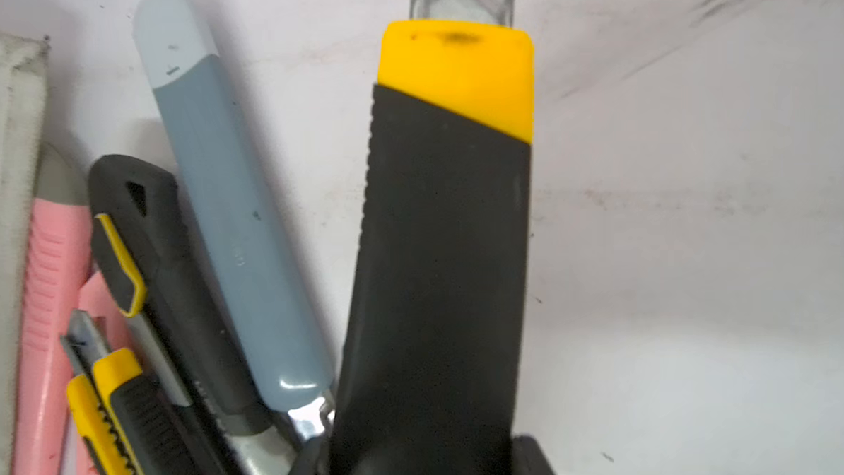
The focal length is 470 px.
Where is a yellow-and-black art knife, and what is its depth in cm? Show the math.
Location: (445, 232)
Opposite edges: (355, 274), (524, 280)
Apparent size = sqrt((524 - 355)^2 + (280 - 274)^2) = 169 px
Real size ≈ 3.2 cm
Depth = focal length * real size / apparent size = 470 * 3.2 / 169 = 8.9 cm
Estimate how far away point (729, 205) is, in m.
0.135
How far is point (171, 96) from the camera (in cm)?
16.7
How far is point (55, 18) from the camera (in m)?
0.199
